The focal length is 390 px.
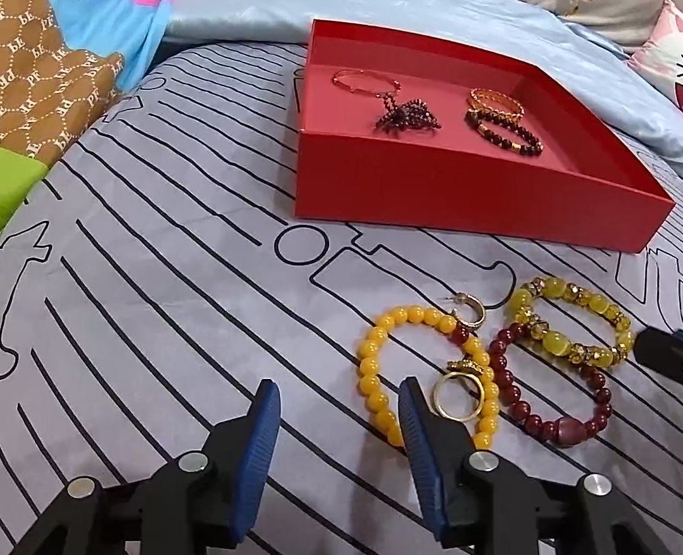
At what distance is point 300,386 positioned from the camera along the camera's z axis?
0.457 feet

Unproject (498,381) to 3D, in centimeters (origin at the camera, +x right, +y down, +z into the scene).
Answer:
(6.5, 4.3, 14.8)

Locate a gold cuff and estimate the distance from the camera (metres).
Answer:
(495, 101), 0.348 metres

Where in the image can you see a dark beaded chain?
(407,116)

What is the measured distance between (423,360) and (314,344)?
0.044 metres

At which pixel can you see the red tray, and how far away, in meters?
(463, 192), 0.180 meters

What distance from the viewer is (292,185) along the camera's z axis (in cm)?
21.2

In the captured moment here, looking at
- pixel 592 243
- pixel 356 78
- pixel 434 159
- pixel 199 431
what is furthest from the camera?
pixel 356 78

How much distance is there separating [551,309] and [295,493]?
5.90 inches

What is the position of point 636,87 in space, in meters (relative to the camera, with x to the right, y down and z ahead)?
(0.640, -0.417, 0.590)

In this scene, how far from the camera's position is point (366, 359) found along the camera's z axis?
0.145 m

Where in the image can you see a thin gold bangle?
(361, 80)

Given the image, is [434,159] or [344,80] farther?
[344,80]

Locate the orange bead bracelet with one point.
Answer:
[387,369]

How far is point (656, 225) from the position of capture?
0.647ft

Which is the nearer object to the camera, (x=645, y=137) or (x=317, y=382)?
(x=317, y=382)

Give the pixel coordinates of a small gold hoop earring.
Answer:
(469, 309)

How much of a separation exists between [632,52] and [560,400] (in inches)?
52.01

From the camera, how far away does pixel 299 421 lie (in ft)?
0.429

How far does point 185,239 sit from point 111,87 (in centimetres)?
23.1

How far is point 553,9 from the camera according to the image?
87.4cm

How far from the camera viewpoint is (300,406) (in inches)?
5.28

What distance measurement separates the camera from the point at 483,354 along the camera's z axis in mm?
153
